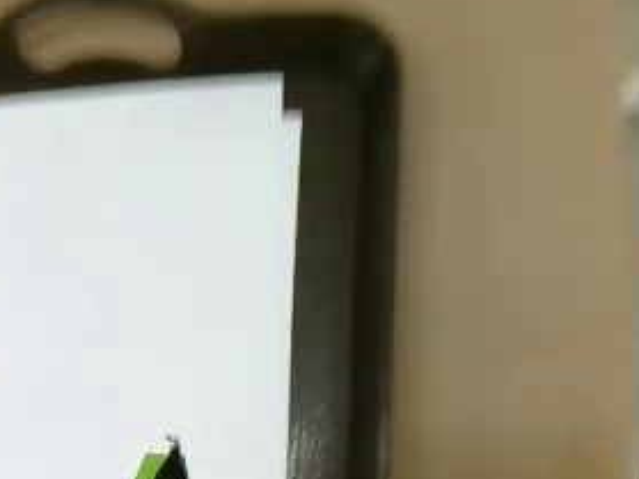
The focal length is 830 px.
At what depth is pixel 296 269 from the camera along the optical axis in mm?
345

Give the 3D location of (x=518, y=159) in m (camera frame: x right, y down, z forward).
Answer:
(0.085, -0.034, 0.345)

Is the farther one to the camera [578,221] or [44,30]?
[44,30]

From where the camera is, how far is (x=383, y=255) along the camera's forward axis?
0.32 m

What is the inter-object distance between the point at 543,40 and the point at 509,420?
0.551 feet

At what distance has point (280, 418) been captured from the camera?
337 millimetres

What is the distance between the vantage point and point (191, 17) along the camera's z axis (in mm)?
352

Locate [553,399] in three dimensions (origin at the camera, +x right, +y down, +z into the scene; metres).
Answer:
(0.094, 0.066, 0.324)

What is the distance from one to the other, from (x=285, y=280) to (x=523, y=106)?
0.13 meters

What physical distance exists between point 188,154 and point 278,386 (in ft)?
0.36

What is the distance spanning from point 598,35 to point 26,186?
27.4 centimetres

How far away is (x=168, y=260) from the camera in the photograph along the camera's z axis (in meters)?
0.36

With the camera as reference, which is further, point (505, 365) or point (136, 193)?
point (136, 193)

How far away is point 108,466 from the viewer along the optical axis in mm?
344

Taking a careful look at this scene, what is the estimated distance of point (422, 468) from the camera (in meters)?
0.33

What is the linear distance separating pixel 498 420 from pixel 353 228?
0.326ft

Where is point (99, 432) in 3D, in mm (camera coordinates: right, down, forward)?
(-97, 84, 348)

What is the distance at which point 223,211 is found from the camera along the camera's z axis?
35.6 cm

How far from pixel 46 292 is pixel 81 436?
0.07 m

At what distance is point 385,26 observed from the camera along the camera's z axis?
0.36m

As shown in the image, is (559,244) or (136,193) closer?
(559,244)
